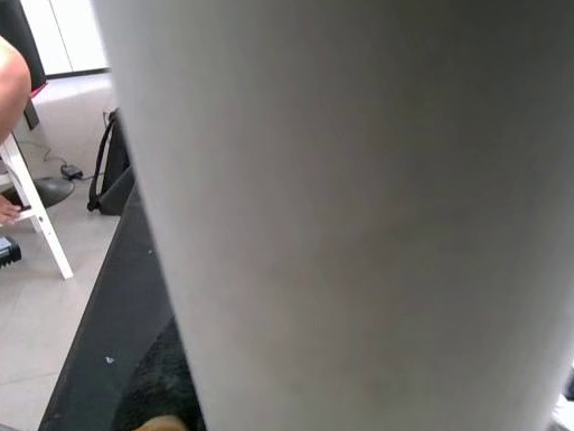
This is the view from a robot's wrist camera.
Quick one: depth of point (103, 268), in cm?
35.2 cm
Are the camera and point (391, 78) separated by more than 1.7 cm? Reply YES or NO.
YES
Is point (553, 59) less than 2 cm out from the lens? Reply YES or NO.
NO
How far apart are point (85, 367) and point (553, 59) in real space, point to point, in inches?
11.7 in
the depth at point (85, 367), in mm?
275 mm
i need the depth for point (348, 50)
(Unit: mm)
39 mm
